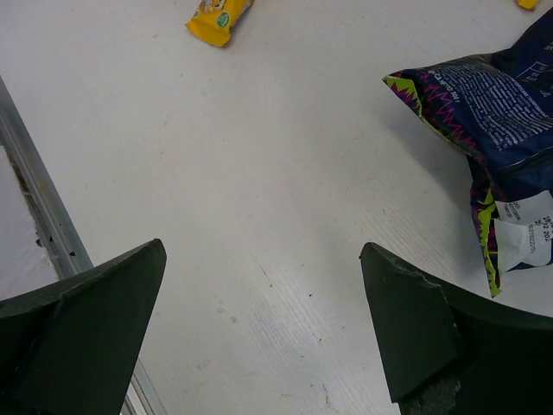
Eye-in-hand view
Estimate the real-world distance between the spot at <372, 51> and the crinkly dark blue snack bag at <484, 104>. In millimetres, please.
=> 142 millimetres or so.
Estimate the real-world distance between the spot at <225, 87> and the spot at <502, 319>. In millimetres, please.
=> 342 millimetres or so.
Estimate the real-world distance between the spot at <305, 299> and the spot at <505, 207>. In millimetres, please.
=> 169 millimetres or so.
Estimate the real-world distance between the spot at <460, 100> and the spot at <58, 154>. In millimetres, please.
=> 425 millimetres or so.
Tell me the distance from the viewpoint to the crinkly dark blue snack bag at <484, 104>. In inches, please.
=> The crinkly dark blue snack bag at <484, 104> sits about 8 inches away.
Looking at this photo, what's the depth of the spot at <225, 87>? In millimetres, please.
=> It's about 356 millimetres away.
